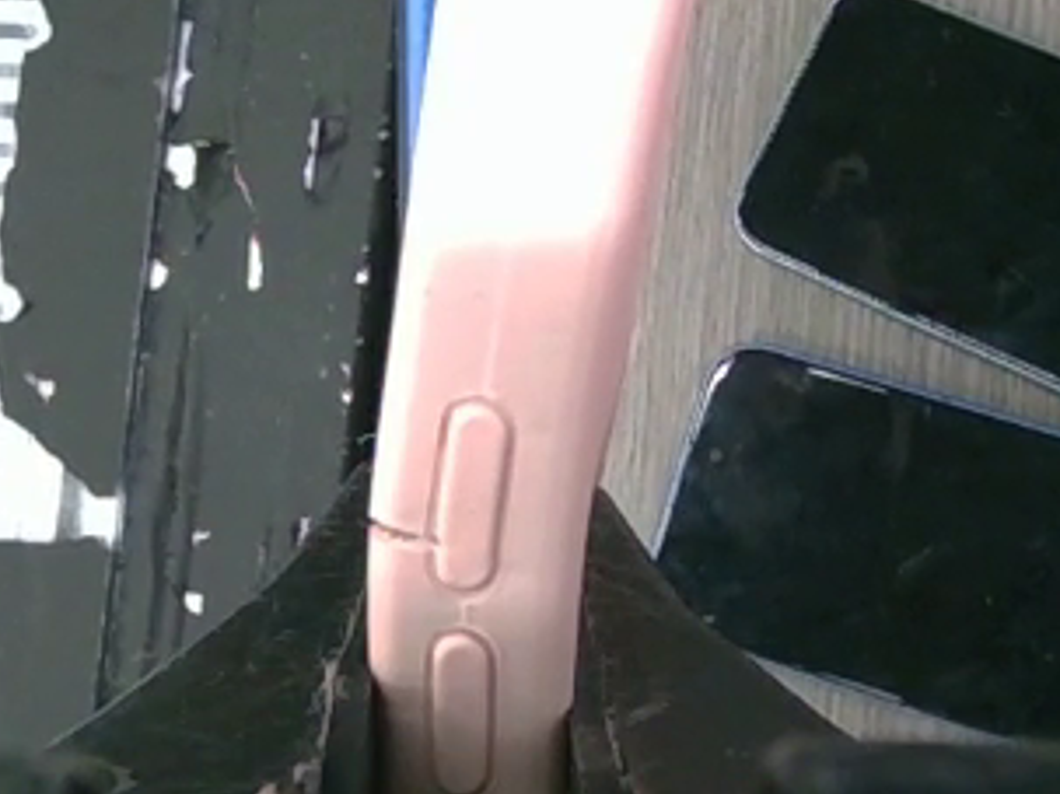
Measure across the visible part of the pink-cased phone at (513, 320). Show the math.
True size: about 1.3 cm
Edge pixels: (396, 303), (628, 337)
Apparent size = sqrt((628 - 396)^2 + (337 - 303)^2) = 234 px
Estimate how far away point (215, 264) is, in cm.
39.8
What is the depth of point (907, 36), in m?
0.36
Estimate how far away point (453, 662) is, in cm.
8.8
